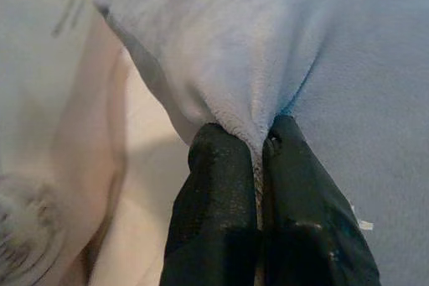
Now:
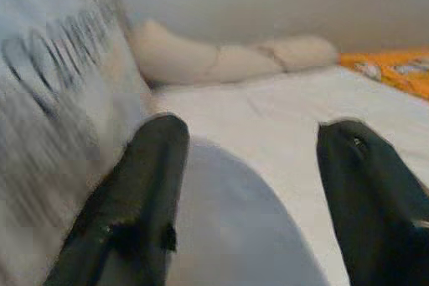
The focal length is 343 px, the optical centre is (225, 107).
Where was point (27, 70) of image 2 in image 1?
out of view
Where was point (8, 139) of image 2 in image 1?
out of view
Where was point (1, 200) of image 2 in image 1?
out of view
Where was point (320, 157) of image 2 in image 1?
on the gripper
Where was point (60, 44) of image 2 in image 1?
out of view
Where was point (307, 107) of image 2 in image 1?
out of view
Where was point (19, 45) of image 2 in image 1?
out of view
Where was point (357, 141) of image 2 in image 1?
on the gripper
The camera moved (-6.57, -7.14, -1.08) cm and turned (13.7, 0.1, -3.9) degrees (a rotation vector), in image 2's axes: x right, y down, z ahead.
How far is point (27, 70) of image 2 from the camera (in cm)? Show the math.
Same point in image 1: out of view, so can't triangulate
Estimated depth ≈ 20.7 cm
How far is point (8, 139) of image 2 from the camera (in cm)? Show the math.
Same point in image 1: out of view, so can't triangulate
Estimated depth ≈ 16.3 cm
